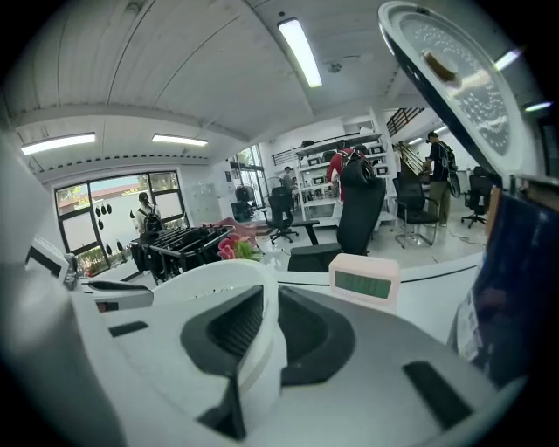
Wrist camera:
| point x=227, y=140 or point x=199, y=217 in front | Point x=227, y=140 |
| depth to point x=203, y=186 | 382 cm |
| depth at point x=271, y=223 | 271 cm |
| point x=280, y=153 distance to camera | 427 cm |
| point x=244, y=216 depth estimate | 477 cm |
